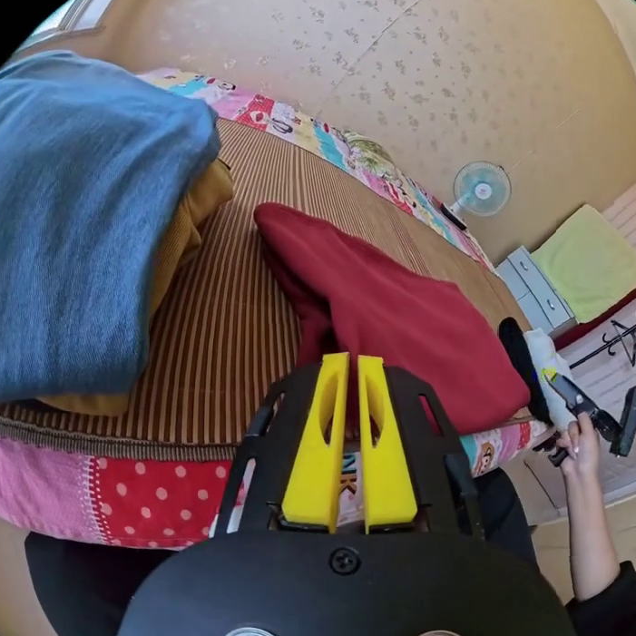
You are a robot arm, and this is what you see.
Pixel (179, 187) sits 12 centimetres from the camera.
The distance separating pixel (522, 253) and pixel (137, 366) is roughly 279 centimetres.
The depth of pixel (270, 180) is 50 centimetres.
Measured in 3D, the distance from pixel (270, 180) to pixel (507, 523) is 83 centimetres.
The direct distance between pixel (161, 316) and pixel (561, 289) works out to 272 centimetres.
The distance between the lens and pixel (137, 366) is 9 centimetres.
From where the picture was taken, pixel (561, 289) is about 164 centimetres away.
